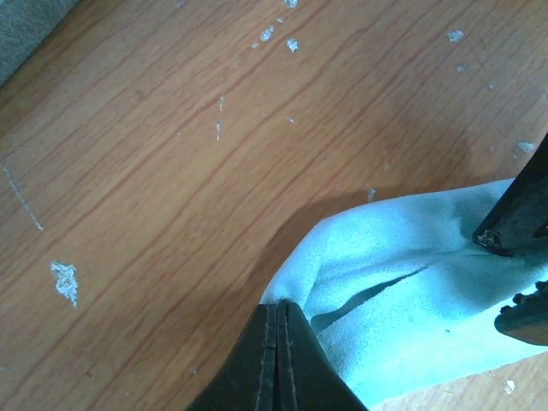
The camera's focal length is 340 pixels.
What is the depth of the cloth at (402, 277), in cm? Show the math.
Actual span ≈ 5.7 cm
Edge pixels: (379, 202), (435, 383)
Apparent span = √((435 − 379)² + (383 − 202)²) = 189 px
Distance from the camera = focal length × actual span ÷ apparent span = 340 × 5.7 ÷ 189 = 10.3 cm
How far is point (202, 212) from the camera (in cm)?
10.1
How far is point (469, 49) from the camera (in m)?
0.118
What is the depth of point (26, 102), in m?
0.099
